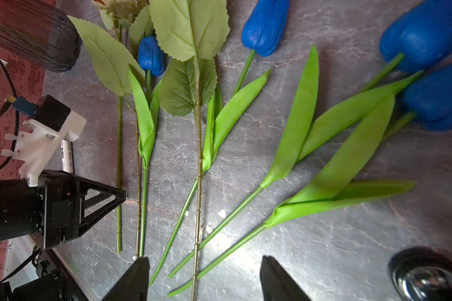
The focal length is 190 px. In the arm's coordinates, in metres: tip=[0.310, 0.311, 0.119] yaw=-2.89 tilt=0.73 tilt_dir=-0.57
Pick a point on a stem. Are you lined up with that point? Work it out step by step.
Stem: at (252, 195)
Spot straight below the gripper: (258, 222)
Offset right in the image ≈ -0.002 m
Offset up in the image ≈ 0.026 m
Image right, in the arm's axes = (cos(yaw), sin(yaw)) = (cos(-2.89), sin(-2.89)) = (-0.969, -0.249)
Image up, in the arm's axes = (-sin(yaw), cos(yaw)) = (0.249, -0.969)
Move = offset right × image right + offset up × image up = -0.002 × (-0.969, -0.249) + 0.026 × (0.249, -0.969) = (0.008, -0.025) m
Target = tip + move = (0.310, 0.311) + (0.008, -0.025) = (0.318, 0.286) m
Distance to move = √(0.008² + (-0.025)²) = 0.026 m
Lined up (within 0.02 m)? 0.026 ≥ 0.02, so no
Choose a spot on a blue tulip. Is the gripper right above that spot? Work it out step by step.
Blue tulip: at (151, 57)
Spot straight below the gripper: (258, 222)
Offset right in the image ≈ -0.117 m
Offset up in the image ≈ 0.176 m
Image right, in the arm's axes = (cos(yaw), sin(yaw)) = (cos(-2.89), sin(-2.89)) = (-0.969, -0.249)
Image up, in the arm's axes = (-sin(yaw), cos(yaw)) = (0.249, -0.969)
Move = offset right × image right + offset up × image up = -0.117 × (-0.969, -0.249) + 0.176 × (0.249, -0.969) = (0.157, -0.141) m
Target = tip + move = (0.310, 0.311) + (0.157, -0.141) = (0.467, 0.170) m
Distance to move = √(0.157² + (-0.141)²) = 0.211 m
Lined up (within 0.02 m)? 0.211 ≥ 0.02, so no
